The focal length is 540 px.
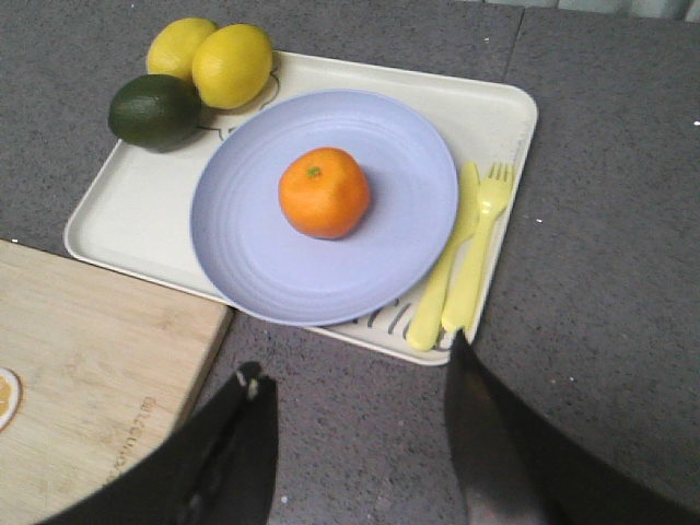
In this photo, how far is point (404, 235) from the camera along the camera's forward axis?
0.440 meters

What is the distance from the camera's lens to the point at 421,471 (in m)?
0.370

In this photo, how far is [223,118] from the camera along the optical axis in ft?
1.747

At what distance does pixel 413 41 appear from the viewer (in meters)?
0.540

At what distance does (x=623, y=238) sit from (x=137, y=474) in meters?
0.421

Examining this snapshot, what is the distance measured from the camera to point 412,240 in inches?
17.14

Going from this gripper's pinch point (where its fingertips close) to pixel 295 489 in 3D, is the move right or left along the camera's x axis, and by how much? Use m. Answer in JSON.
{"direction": "left", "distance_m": 0.038}

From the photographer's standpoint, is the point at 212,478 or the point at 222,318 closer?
the point at 212,478

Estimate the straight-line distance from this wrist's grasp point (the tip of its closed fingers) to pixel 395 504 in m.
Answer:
0.286

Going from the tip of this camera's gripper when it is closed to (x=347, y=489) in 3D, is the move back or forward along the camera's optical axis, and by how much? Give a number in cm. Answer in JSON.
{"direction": "forward", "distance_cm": 25.7}

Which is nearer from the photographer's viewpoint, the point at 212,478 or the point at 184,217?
the point at 212,478

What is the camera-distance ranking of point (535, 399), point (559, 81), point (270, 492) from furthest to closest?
1. point (559, 81)
2. point (535, 399)
3. point (270, 492)

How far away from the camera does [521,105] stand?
476 mm

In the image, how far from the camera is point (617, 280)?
1.324 feet

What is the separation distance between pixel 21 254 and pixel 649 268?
0.522 m

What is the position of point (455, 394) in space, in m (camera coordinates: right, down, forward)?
(0.020, 0.026, 0.099)

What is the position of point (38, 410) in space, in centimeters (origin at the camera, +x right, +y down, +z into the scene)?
(-23.8, 12.5, 42.1)

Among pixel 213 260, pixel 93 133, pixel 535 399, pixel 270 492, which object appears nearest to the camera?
pixel 270 492

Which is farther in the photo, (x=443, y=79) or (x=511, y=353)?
(x=443, y=79)

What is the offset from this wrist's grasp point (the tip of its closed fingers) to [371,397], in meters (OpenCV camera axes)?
(0.015, 0.077, 0.280)

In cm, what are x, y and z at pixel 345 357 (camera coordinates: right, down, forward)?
(-0.1, 8.2, 41.3)

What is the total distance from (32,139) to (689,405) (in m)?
0.633

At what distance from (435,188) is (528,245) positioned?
8.6 cm

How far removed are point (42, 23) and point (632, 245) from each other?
681 mm

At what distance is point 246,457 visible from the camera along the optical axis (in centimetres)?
8.4

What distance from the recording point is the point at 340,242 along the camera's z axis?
0.450m

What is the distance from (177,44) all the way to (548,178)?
35.7 centimetres
